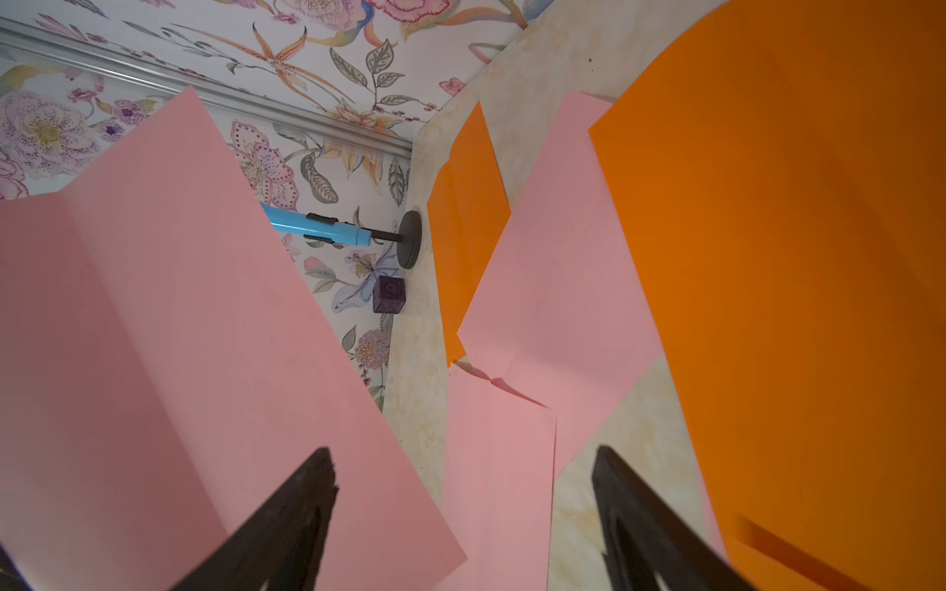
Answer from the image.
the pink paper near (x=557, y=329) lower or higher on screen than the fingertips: Higher
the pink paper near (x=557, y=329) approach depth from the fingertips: 18.2 centimeters
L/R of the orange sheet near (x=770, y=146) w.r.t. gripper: Right
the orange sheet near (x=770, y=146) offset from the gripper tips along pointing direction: 12.0 centimeters
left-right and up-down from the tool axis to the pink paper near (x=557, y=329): Right by 8.1 centimeters, down by 7.5 centimeters
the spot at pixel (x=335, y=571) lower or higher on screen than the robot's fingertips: Lower
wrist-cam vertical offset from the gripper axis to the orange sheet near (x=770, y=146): Up by 7.1 centimeters
